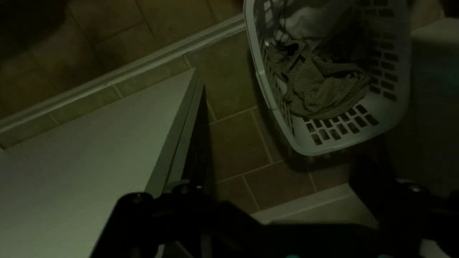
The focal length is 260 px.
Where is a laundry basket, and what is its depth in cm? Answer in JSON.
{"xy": [304, 150], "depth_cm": 92.6}
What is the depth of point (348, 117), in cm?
99.6
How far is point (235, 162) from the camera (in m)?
1.243
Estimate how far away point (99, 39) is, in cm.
126.4
